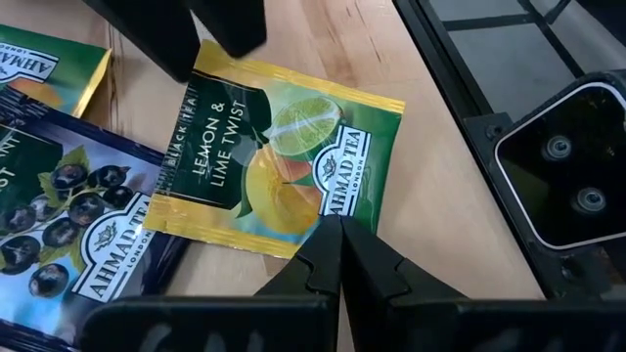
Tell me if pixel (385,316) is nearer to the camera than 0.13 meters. Yes.
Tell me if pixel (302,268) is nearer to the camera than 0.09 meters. Yes.
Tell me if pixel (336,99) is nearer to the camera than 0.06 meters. No.
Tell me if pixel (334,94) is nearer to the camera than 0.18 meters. Yes.
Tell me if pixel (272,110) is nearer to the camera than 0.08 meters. No.
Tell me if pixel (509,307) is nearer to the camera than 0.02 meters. No.
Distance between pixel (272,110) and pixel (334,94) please 0.026 meters.
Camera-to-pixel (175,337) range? 0.035 meters.
